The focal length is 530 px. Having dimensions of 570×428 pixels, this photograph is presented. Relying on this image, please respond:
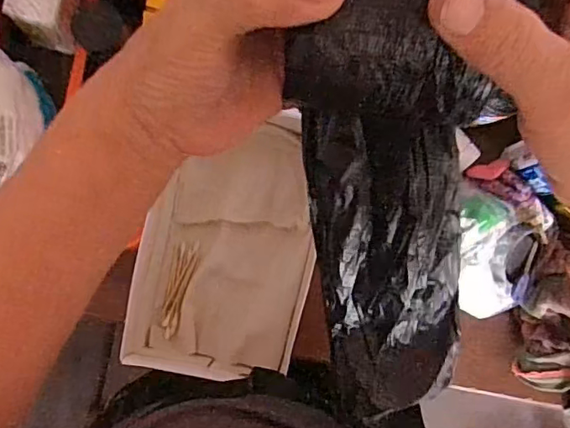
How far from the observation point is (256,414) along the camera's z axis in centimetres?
36.1

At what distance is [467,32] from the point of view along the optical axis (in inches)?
7.61

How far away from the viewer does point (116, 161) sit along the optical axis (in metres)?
0.265

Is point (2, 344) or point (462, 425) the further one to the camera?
point (462, 425)

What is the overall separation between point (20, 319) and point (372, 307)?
0.211m

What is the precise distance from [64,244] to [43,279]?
2.0 centimetres

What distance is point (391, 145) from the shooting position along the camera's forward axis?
0.941 ft

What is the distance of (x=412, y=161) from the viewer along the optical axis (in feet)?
0.949

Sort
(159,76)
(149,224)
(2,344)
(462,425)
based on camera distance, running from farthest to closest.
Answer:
(462,425) > (149,224) > (2,344) > (159,76)

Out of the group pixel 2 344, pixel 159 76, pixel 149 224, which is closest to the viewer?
pixel 159 76

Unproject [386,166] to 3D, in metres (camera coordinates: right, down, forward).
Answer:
(0.057, -0.026, 0.295)

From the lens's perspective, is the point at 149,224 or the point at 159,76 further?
the point at 149,224

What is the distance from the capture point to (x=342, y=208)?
12.33 inches

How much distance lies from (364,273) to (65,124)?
192 mm

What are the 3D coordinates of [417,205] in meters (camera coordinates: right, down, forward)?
(0.078, -0.004, 0.308)

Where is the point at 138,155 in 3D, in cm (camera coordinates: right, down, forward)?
(-7.1, -2.8, 26.7)

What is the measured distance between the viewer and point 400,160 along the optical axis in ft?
0.953

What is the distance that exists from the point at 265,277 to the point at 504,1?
0.432 m

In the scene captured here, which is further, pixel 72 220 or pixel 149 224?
pixel 149 224

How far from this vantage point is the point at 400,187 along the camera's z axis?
0.984ft

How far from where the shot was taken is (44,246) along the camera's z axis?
0.260 meters

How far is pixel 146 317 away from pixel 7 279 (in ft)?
1.104

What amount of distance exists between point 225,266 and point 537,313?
1.153 ft
